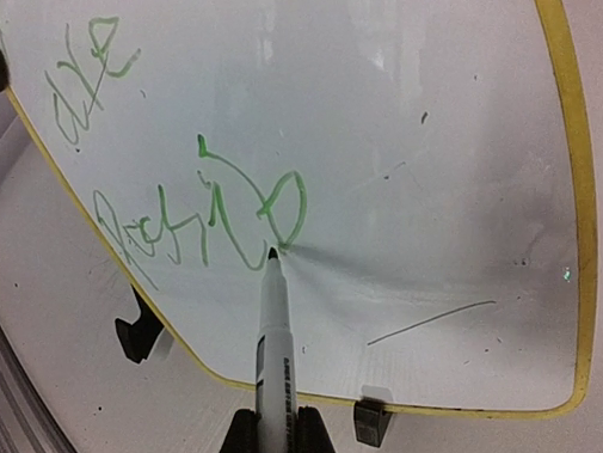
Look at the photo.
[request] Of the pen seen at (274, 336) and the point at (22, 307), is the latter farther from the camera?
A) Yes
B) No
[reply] A)
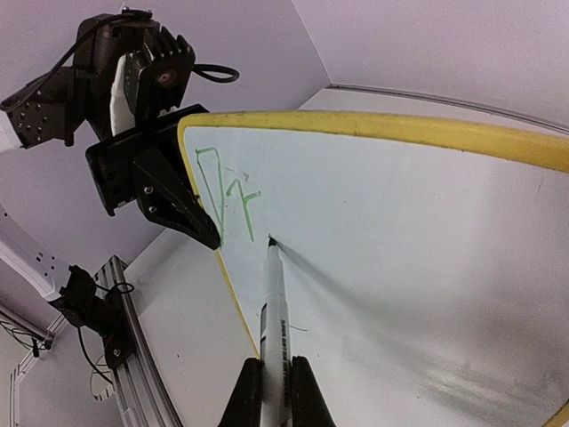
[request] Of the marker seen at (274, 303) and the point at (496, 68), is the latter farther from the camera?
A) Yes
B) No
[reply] A)
